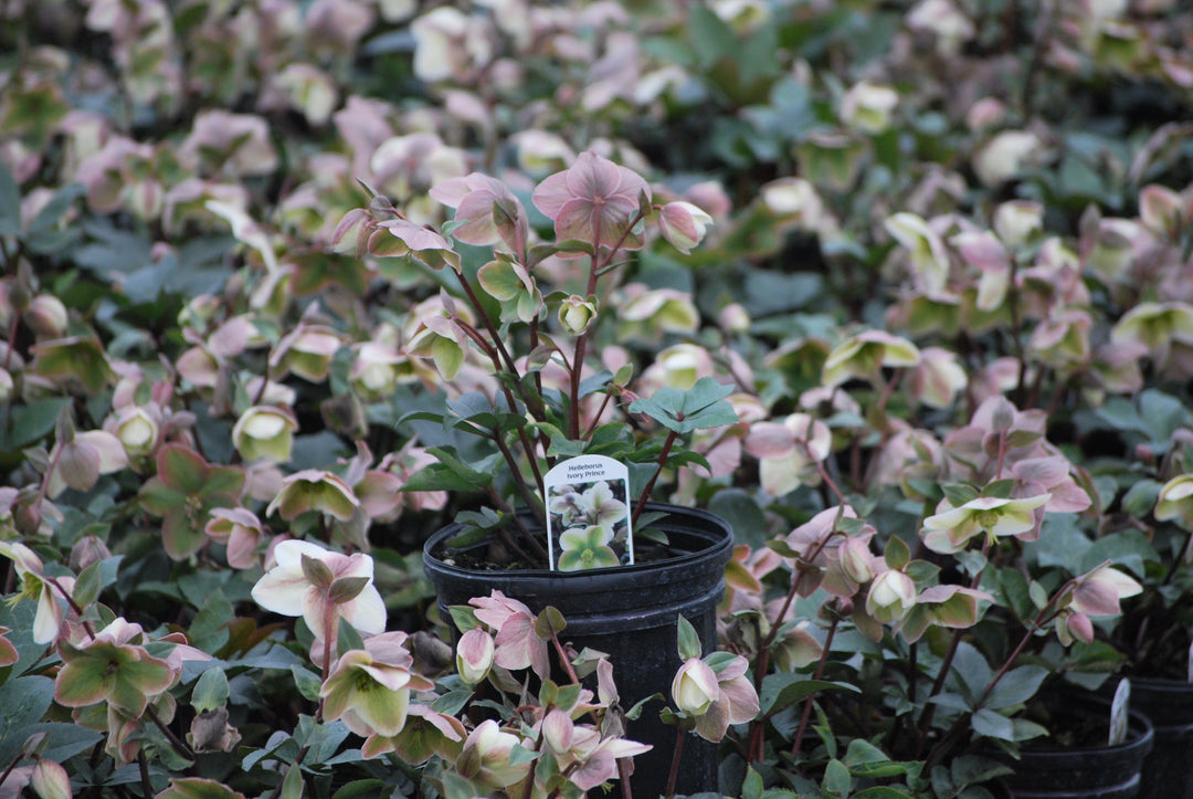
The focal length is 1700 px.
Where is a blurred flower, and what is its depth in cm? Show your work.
Location: (980, 521)
Endpoints: (924, 534), (1049, 497)
Apparent span = √((1049 − 924)² + (534 − 497)²) = 130 px
True span ≈ 7.4 cm
Distance from the camera = focal length × true span ÷ apparent span = 1700 × 7.4 ÷ 130 = 96.8 cm
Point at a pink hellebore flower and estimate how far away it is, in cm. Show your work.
Location: (323, 588)
Endpoints: (266, 573), (384, 607)
Apparent span = √((384 − 266)² + (607 − 573)²) = 123 px
True span ≈ 6.2 cm
Distance from the camera = focal length × true span ÷ apparent span = 1700 × 6.2 ÷ 123 = 85.7 cm
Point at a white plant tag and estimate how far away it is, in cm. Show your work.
Location: (588, 514)
Endpoints: (587, 455), (590, 568)
Apparent span = √((590 − 587)² + (568 − 455)²) = 113 px
True span ≈ 6.0 cm
Distance from the camera = focal length × true span ÷ apparent span = 1700 × 6.0 ÷ 113 = 90.3 cm
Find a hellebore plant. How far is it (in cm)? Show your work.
Location: (541, 342)
Endpoints: (498, 180), (584, 564)
Apparent span = √((584 − 498)² + (564 − 180)²) = 394 px
True span ≈ 21.1 cm
Distance from the camera = focal length × true span ÷ apparent span = 1700 × 21.1 ÷ 394 = 91.0 cm
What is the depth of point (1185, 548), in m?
1.117
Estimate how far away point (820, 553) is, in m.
0.967
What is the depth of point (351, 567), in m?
0.865
